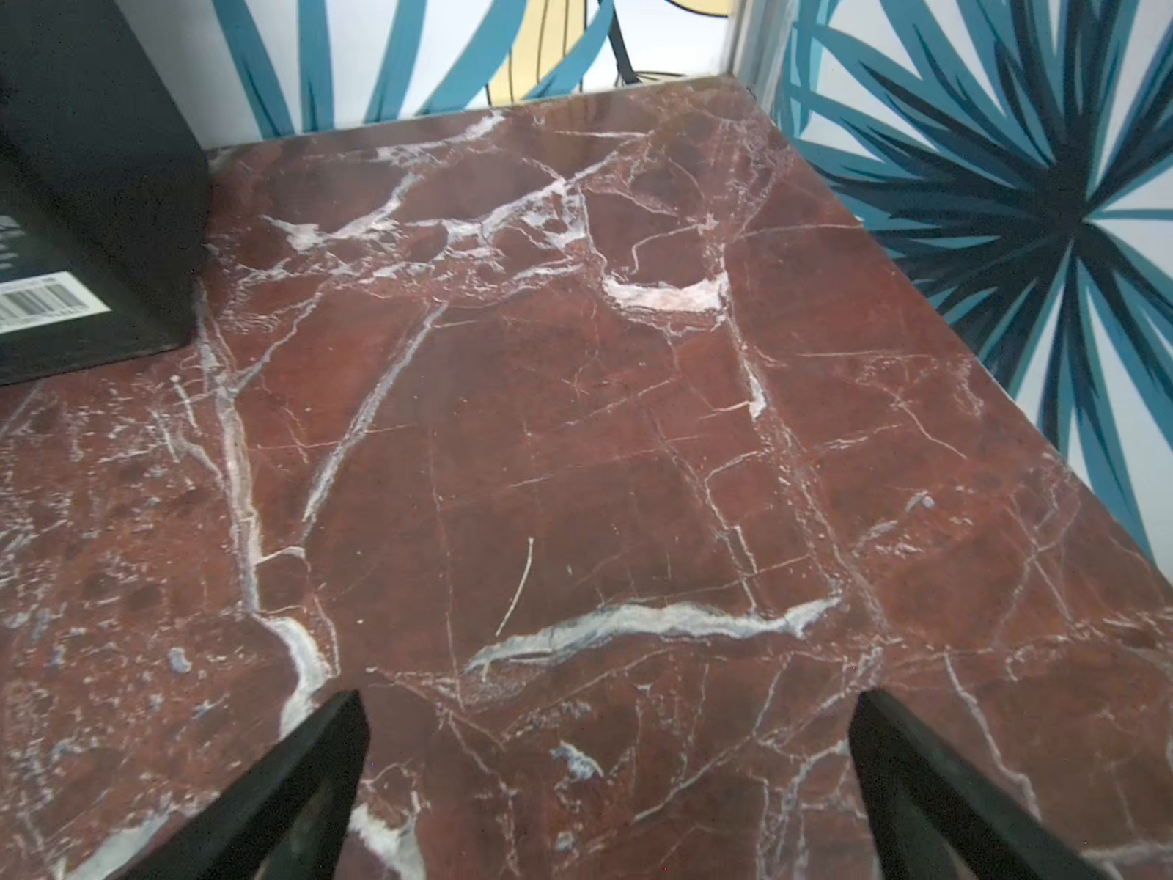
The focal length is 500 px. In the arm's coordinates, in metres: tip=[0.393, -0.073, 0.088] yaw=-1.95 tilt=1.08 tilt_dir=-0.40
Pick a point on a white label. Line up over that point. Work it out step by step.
White label: at (38, 301)
Going straight down, the gripper lands at: (599, 751)
Error right in the image ~ -0.214 m
Error up in the image ~ 0.130 m
Image right, in the arm's axes = (cos(yaw), sin(yaw)) = (cos(-1.95), sin(-1.95)) = (-0.370, -0.929)
Image up, in the arm's axes = (-sin(yaw), cos(yaw)) = (0.929, -0.370)
Move = error right * image right + error up * image up = -0.214 * (-0.370, -0.929) + 0.130 * (0.929, -0.370) = (0.200, 0.151) m
Goal = tip + move = (0.393, -0.073) + (0.200, 0.151) = (0.593, 0.078) m
Length of the move = sqrt(0.200**2 + 0.151**2) = 0.251 m
Lined up already (within 0.02 m)? 0.251 >= 0.02, so no
